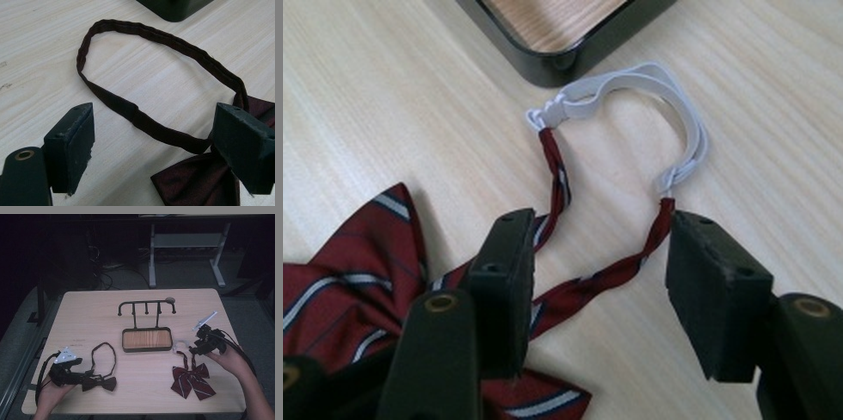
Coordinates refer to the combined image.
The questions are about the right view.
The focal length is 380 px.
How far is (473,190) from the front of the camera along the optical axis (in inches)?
6.76

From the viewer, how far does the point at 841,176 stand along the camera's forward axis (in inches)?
6.68

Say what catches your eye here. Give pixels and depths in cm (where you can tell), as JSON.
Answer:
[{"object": "twisted red strap", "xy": [605, 277], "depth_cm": 16.3}, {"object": "white band", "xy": [648, 86]}]

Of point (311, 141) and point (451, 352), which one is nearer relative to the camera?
point (451, 352)

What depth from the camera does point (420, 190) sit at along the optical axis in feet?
0.565

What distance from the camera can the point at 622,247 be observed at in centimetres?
16.7

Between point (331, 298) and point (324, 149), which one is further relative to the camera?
point (324, 149)

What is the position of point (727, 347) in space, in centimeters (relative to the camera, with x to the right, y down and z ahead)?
(3.1, 2.6, 7.3)

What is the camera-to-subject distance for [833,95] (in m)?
0.175

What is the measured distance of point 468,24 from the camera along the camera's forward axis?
0.184m

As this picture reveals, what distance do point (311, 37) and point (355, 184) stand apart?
0.257 ft

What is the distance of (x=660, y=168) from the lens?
0.563 feet

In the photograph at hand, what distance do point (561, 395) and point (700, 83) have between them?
14.9 cm

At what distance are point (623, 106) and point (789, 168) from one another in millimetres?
80

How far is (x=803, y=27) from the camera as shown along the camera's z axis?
180mm

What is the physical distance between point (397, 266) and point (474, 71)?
0.096 metres

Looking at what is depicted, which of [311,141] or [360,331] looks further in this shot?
[311,141]

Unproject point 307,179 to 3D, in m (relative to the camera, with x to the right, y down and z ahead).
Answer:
(-0.118, -0.014, 0.174)
